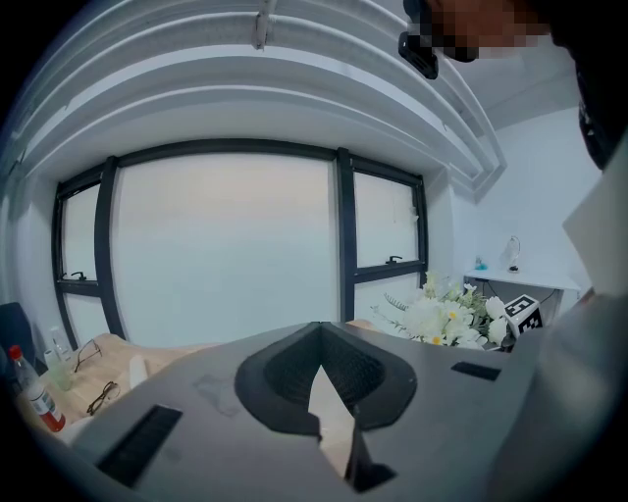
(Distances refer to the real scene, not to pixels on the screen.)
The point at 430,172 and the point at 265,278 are 64.4in apart.
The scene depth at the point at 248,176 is 30.3in.
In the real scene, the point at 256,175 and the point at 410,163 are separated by 45.9in, point to point.
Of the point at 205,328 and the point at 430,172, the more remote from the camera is the point at 430,172.
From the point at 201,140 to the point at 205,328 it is 43.4in.
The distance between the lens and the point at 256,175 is 30.9in.
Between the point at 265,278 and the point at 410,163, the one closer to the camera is the point at 265,278.
